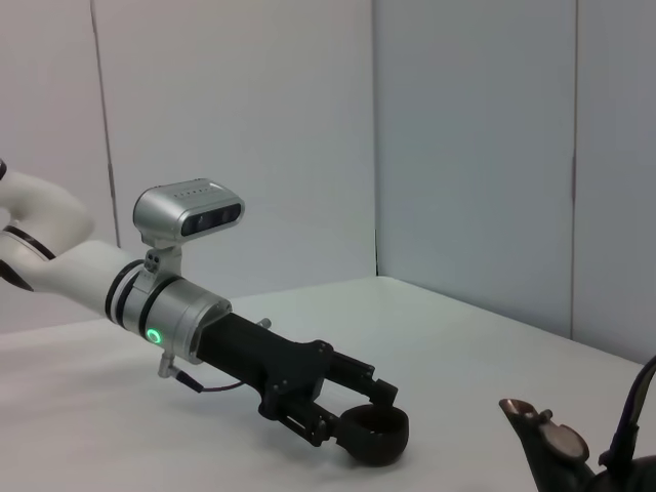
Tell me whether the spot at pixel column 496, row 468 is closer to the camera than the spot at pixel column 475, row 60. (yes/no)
Yes.
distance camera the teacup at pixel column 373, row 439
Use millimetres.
431
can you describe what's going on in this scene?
a white and silver robot arm reaches in from the left, with its black gripper at a small dark bowl or cup on a white table. plain pale panels stand behind the table. part of another dark device pokes in at the bottom right corner.
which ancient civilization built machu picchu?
the inca built machu picchu.
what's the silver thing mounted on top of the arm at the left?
a camera
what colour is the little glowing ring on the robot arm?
green
